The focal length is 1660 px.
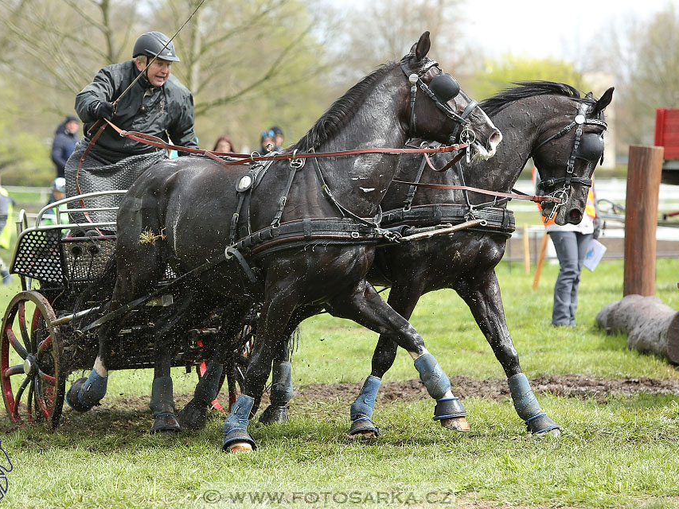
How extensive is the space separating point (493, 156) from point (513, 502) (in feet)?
11.0

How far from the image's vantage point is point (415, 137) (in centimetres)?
964

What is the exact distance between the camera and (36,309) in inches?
470

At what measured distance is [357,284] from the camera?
934cm

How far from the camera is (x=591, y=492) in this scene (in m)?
7.60

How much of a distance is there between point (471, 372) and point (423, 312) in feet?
22.9

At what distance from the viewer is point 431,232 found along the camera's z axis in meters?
9.45

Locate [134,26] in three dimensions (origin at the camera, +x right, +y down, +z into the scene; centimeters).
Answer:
(-473, -525, 3816)

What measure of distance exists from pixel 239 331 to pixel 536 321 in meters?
8.75

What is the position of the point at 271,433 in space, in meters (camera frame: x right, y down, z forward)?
(-0.43, 1.14, 10.53)

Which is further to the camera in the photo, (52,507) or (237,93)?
(237,93)

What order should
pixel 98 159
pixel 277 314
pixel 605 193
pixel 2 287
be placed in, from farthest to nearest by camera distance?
pixel 605 193
pixel 2 287
pixel 98 159
pixel 277 314

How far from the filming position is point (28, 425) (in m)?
11.4

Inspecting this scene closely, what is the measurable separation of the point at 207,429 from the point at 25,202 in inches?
1874

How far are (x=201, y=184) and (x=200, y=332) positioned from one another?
5.55 ft

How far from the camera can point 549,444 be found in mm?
9344

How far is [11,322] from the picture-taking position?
1232 centimetres

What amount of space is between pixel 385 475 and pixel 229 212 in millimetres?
2198

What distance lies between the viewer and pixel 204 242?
9917 millimetres

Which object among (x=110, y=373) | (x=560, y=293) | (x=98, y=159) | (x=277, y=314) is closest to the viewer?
(x=277, y=314)

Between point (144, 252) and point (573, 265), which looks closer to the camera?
point (144, 252)

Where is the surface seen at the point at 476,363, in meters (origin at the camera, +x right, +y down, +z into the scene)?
(1.28, 1.02, 15.51)

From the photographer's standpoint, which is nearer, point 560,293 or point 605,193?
point 560,293
